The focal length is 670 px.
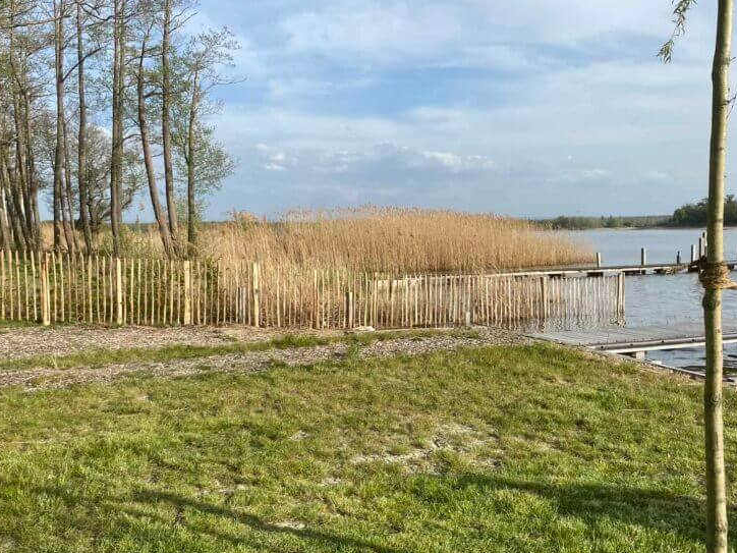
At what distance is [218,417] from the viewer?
589cm

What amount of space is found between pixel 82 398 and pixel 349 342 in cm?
469

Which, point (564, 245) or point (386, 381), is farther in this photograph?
point (564, 245)

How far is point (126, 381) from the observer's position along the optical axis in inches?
286

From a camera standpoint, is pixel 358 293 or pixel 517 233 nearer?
pixel 358 293

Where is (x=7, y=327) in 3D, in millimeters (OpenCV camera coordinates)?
(-5850, 825, 10574)

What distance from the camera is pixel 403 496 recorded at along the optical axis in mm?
4146

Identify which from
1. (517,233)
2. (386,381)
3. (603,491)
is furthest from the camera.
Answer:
(517,233)

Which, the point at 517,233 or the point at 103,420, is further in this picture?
the point at 517,233

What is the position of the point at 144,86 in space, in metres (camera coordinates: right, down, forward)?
(-7.29, -6.16, 21.73)

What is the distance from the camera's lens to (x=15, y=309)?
11088mm

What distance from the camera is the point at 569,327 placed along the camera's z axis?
16.2 m

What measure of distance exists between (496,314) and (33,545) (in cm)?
1311

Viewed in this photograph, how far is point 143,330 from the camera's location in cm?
1104

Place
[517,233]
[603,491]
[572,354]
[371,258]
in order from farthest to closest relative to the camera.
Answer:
1. [517,233]
2. [371,258]
3. [572,354]
4. [603,491]

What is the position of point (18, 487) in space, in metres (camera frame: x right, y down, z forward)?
(-2.13, 1.28, 3.93)

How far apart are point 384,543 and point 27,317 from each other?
9704 mm

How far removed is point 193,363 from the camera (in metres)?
8.57

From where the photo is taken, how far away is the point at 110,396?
6.58 meters

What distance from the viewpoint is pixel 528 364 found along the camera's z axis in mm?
8797

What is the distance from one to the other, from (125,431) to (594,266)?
2622cm

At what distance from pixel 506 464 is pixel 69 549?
3049 mm

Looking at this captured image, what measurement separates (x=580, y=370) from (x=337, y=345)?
3.46 metres
